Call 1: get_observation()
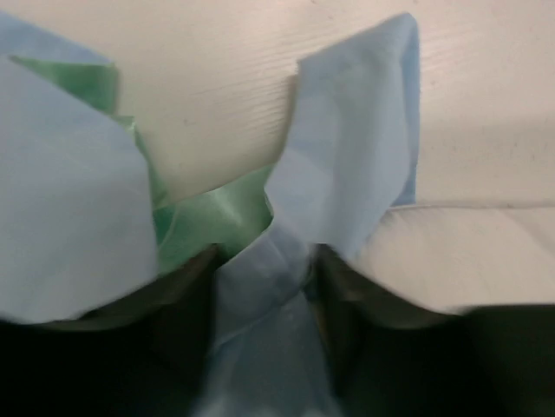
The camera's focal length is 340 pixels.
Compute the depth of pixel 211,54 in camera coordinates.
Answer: About 0.246 m from the camera.
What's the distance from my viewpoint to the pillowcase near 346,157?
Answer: Maybe 0.165 m.
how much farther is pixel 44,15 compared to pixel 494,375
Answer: My estimate is 0.202 m.
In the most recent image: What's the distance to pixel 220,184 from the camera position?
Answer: The camera is 0.265 m from pixel 220,184.
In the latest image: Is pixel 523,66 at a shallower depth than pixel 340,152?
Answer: No.
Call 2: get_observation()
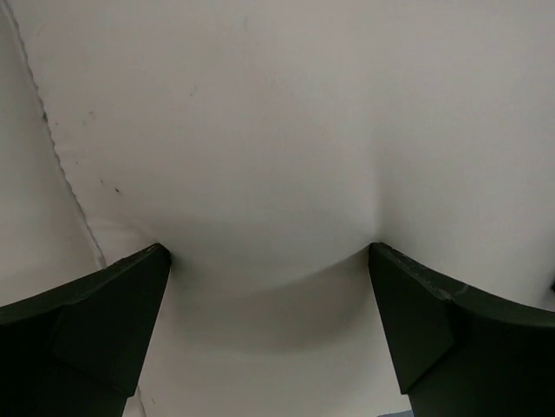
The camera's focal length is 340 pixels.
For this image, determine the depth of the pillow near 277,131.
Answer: 0.127 m, roughly.
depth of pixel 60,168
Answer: About 0.134 m from the camera.
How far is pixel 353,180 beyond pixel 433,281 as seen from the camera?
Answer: Estimated 0.038 m.
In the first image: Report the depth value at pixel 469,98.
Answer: It's 0.255 m away.
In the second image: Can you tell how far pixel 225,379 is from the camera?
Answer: It's 0.164 m away.
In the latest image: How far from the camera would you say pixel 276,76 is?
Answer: 0.121 m or so.
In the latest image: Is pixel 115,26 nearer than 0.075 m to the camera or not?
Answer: No.
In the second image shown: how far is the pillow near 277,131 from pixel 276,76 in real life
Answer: It comes to 0.019 m.
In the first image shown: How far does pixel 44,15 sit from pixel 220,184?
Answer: Around 0.167 m.
